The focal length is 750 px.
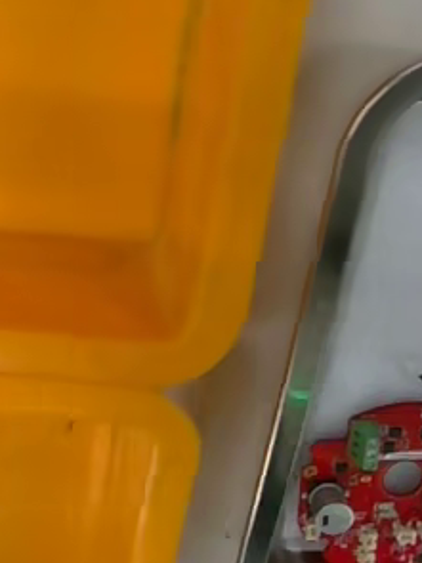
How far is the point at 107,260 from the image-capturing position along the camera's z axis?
0.273 m

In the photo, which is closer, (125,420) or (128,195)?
(125,420)

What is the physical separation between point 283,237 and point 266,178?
8.3 cm

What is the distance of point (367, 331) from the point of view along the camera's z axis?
312mm

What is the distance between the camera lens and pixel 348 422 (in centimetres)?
33.0

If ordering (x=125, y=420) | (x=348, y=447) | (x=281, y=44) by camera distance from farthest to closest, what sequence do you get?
(x=348, y=447) → (x=125, y=420) → (x=281, y=44)

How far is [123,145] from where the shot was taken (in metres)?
0.267

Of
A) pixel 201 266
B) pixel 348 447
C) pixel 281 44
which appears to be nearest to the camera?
pixel 281 44

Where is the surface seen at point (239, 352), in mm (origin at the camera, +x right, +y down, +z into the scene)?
(11, 29, 313)

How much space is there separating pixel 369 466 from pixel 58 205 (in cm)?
17.1

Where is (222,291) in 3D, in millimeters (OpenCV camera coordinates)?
(3, 3, 226)

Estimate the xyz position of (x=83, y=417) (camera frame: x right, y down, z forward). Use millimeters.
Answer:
(-41, 43, 238)

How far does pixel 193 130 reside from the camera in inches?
10.02

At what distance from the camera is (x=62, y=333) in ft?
0.739

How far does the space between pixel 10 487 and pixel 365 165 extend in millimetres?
203

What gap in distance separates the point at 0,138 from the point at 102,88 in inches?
1.58

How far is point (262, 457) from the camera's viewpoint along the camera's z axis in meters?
0.316

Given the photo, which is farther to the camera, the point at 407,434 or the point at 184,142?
the point at 407,434

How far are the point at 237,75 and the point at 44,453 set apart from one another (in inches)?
7.66

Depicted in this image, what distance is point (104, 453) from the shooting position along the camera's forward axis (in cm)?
32.5

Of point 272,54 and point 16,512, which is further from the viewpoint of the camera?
point 16,512

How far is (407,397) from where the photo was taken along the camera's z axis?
0.331m

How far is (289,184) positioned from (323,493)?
13.7 centimetres
